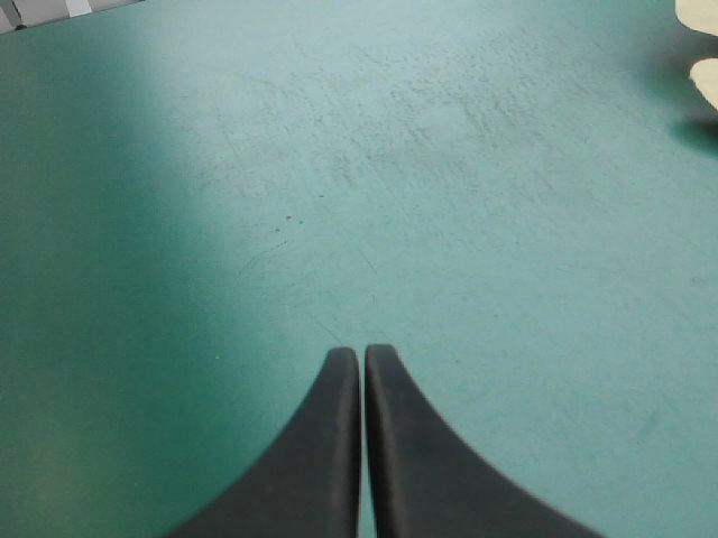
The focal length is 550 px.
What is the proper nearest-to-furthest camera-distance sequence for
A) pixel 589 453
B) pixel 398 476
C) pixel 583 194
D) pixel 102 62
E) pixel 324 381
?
pixel 398 476, pixel 324 381, pixel 589 453, pixel 583 194, pixel 102 62

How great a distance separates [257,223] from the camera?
15.17 inches

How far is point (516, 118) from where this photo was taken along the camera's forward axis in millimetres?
446

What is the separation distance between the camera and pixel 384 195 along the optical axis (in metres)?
0.395

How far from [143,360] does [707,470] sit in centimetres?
28.9

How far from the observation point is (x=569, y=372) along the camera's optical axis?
29.1cm

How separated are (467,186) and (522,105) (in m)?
0.112

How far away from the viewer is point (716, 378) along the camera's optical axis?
0.929ft

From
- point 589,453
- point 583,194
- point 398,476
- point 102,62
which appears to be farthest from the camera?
point 102,62

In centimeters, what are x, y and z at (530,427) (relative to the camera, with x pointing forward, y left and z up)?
(27.3, -8.6, -9.1)

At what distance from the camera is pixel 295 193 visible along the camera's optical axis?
40.4 centimetres

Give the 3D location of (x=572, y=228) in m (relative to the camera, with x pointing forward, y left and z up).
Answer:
(0.360, -0.141, 0.009)

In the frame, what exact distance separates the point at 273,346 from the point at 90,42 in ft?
1.515

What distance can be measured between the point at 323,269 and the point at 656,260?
0.202 m

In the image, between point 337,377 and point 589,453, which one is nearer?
point 337,377

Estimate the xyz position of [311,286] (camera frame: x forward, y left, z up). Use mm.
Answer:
(343, 27, -28)

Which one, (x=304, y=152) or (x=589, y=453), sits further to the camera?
(x=304, y=152)

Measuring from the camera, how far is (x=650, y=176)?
38.8 cm

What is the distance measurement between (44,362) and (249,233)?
14.2 cm

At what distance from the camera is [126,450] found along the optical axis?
11.05 inches

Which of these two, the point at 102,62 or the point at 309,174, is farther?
the point at 102,62

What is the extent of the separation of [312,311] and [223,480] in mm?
104

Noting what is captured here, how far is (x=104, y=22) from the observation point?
2.064 feet
